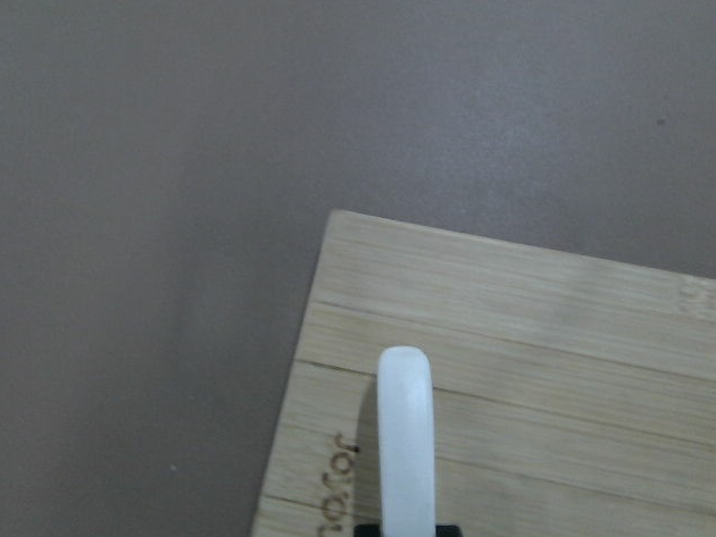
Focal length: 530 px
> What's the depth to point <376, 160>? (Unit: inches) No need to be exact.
around 9 in
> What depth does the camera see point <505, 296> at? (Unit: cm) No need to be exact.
around 20 cm
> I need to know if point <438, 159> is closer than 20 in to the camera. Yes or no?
yes
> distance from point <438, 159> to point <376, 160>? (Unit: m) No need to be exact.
around 0.03 m
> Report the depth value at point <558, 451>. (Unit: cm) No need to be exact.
around 18 cm
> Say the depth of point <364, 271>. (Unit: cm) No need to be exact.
around 20 cm
